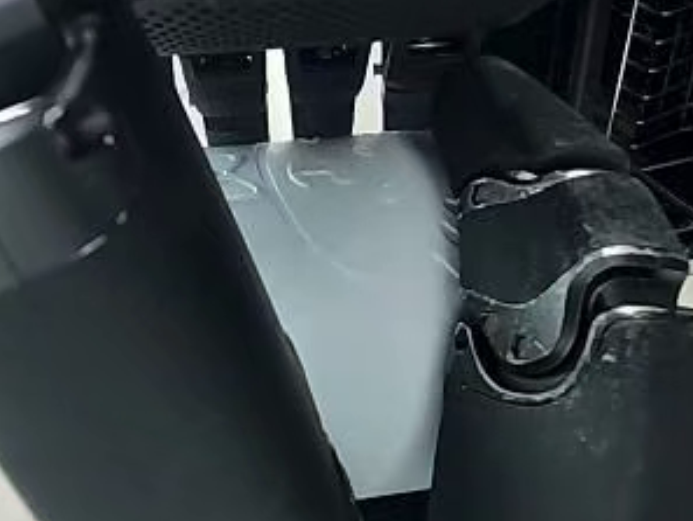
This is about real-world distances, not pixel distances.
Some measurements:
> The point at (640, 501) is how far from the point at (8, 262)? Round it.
Roughly 0.09 m
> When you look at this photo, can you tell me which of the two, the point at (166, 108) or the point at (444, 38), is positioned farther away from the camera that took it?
The point at (444, 38)
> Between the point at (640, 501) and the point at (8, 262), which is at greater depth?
The point at (640, 501)
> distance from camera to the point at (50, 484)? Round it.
Roughly 0.07 m
